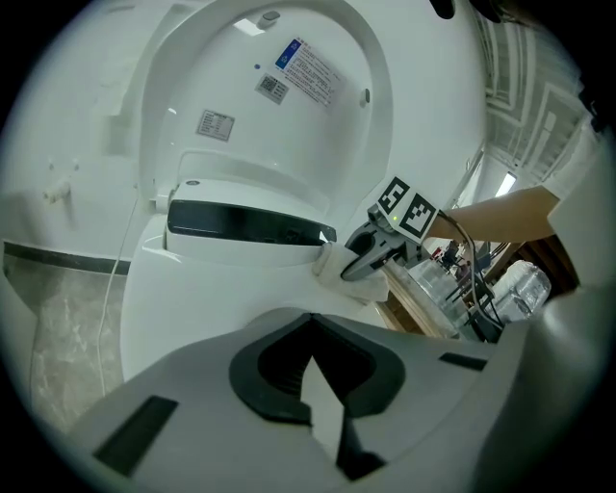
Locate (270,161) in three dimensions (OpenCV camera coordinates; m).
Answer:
(-0.064, -0.145, 0.227)

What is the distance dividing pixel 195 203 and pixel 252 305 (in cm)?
15.0

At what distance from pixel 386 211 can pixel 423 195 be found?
0.189ft

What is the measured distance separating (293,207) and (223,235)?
0.144m

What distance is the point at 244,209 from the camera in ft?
0.623

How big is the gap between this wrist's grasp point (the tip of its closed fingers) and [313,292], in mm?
141

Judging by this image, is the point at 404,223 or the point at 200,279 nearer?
the point at 200,279

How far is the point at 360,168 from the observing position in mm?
324

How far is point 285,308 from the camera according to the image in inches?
8.06

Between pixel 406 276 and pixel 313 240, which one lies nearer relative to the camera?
pixel 313 240

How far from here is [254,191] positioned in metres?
0.240

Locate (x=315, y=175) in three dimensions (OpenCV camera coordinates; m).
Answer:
(0.016, -0.147, 0.289)

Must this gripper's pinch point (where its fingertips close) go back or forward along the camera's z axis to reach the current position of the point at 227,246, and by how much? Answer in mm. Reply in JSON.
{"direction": "forward", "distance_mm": 61}

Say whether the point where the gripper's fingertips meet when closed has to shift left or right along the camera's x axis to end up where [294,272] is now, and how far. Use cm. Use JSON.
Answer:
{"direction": "left", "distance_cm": 3.1}

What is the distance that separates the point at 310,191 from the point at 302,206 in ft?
0.128

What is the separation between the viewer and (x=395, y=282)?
107.3cm

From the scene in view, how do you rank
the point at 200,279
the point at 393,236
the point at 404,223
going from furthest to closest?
1. the point at 393,236
2. the point at 404,223
3. the point at 200,279

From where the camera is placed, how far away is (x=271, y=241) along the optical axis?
0.687 ft

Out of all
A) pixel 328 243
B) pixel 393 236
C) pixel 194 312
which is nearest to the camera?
pixel 194 312

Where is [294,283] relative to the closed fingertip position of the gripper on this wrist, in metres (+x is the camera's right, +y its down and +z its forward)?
(-0.031, 0.010, 0.123)

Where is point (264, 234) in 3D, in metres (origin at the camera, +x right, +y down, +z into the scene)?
(-0.063, -0.015, 0.203)

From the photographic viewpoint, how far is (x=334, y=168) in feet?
0.997

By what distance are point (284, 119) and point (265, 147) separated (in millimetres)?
61

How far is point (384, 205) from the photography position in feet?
0.684

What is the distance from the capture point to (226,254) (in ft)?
0.564

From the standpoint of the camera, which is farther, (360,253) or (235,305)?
(360,253)

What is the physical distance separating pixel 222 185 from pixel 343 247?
0.746ft
